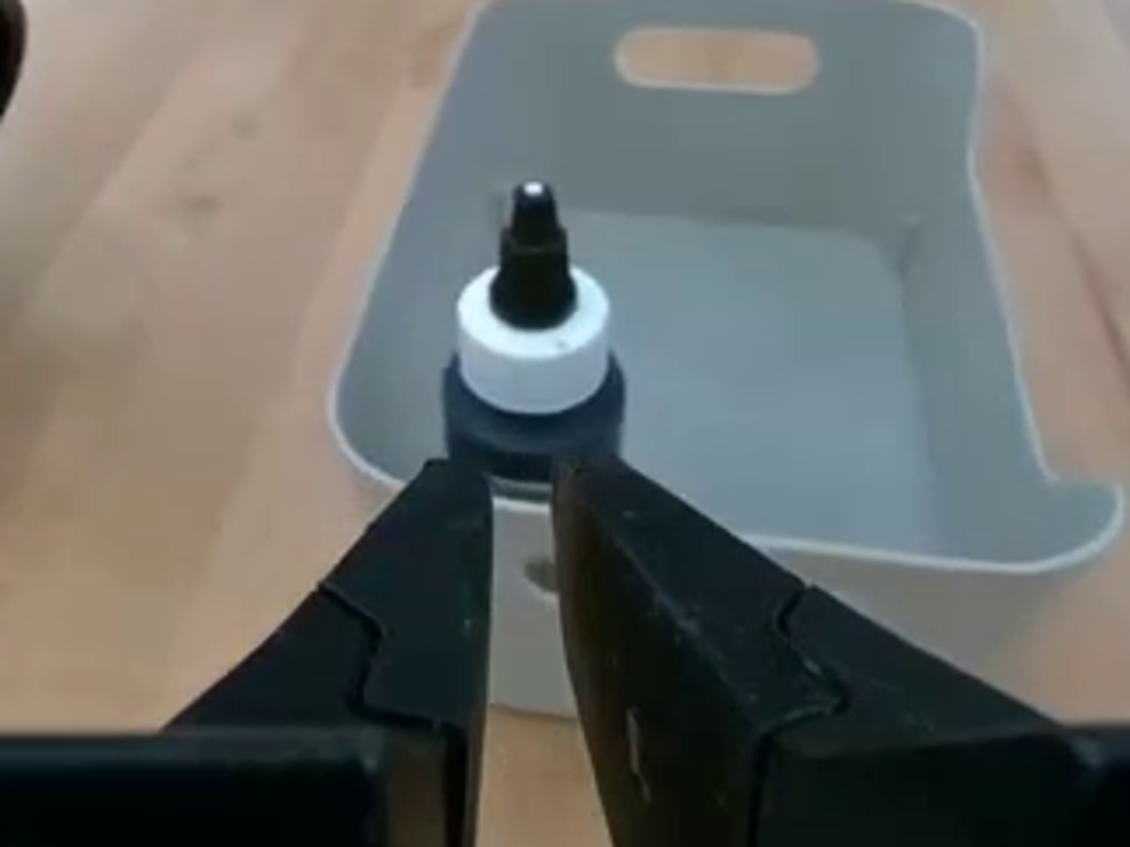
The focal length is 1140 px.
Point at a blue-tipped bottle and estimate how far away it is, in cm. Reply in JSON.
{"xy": [530, 376], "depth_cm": 19.7}
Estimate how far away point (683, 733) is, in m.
0.07
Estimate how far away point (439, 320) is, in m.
0.30
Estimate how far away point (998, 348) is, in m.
0.25
